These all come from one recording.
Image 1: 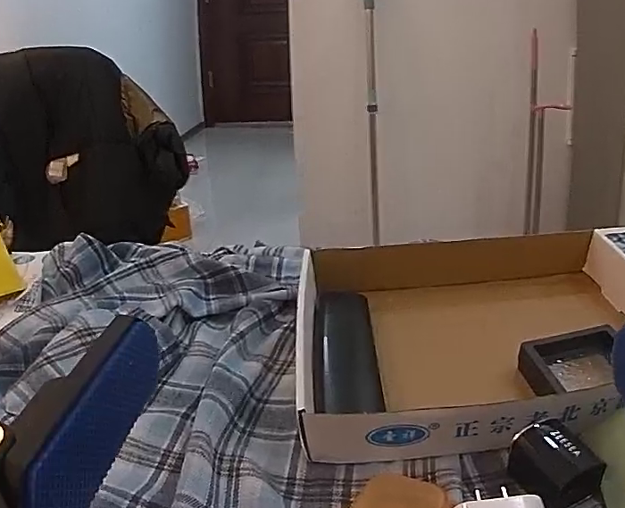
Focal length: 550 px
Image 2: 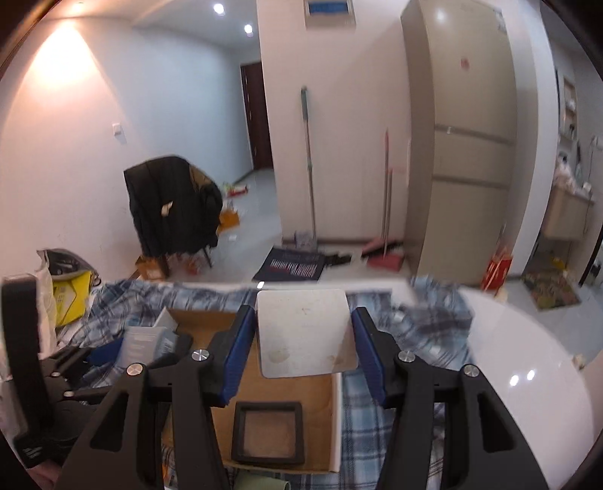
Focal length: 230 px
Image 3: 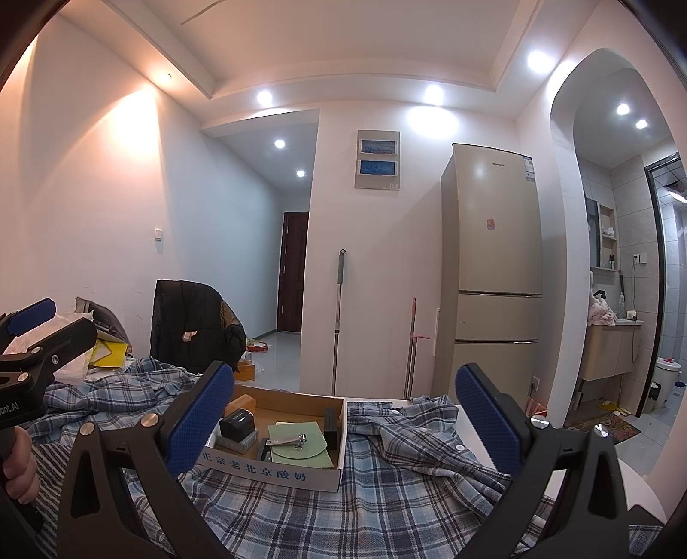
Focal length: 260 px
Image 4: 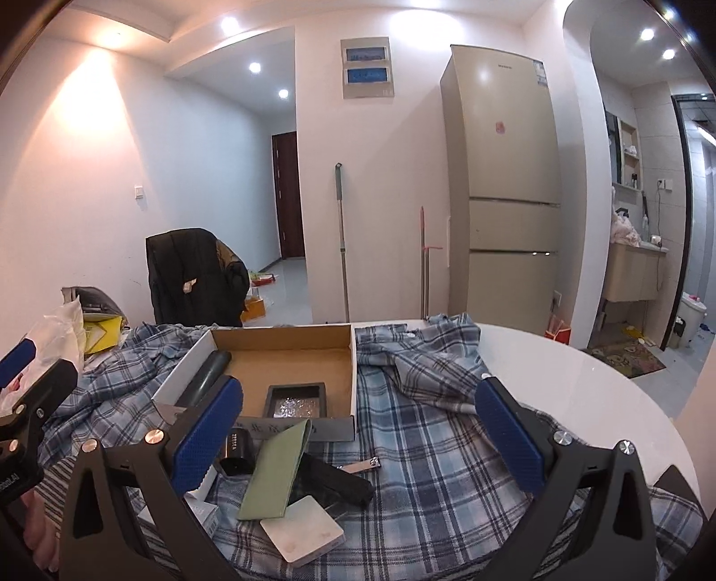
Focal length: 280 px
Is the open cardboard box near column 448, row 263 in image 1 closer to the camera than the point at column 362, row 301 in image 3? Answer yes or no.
Yes

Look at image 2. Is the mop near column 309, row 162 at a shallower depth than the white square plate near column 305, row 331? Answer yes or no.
No

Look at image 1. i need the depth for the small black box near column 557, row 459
About 9.0 inches

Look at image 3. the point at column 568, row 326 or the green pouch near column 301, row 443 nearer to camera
The green pouch near column 301, row 443

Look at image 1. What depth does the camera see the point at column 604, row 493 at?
About 8.9 inches

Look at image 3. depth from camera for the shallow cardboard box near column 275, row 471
About 9.0 inches

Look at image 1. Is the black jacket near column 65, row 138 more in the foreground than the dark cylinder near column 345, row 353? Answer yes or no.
No

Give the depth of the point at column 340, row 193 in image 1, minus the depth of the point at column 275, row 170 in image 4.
-87.7 inches

